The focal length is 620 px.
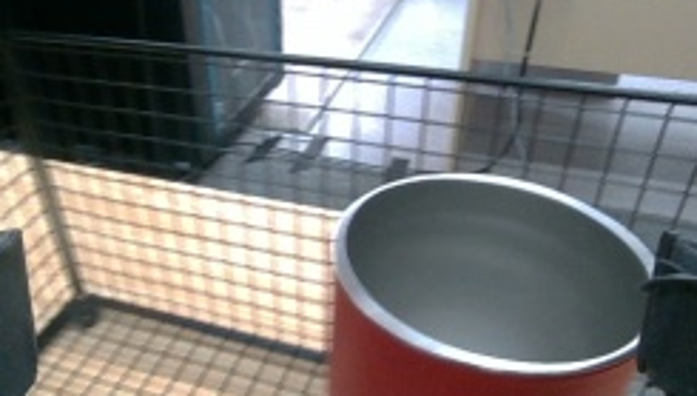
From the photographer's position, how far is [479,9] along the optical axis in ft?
4.701

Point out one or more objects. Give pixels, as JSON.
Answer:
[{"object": "basket", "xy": [112, 61]}, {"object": "cup", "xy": [479, 354]}]

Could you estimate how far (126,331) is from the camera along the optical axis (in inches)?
12.95

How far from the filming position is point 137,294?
13.98 inches

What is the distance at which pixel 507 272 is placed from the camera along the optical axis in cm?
21.3

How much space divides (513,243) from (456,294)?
0.087 feet

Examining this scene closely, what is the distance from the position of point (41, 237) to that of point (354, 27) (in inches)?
91.38

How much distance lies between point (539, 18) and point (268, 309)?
1.240m

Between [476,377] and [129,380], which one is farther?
[129,380]

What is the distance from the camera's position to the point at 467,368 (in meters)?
0.140

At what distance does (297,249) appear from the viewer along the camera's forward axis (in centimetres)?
39.4

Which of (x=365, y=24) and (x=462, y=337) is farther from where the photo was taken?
(x=365, y=24)

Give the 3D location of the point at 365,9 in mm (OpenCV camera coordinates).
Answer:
(67, -830, 2775)

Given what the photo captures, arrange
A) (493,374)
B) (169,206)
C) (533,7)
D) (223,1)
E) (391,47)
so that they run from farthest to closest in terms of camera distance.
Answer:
(391,47)
(223,1)
(533,7)
(169,206)
(493,374)

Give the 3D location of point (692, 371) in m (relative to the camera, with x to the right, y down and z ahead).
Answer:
(0.043, 0.022, 0.083)

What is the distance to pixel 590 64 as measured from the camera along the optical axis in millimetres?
1428

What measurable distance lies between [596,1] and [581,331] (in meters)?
1.326

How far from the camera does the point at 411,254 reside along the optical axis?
0.212 metres
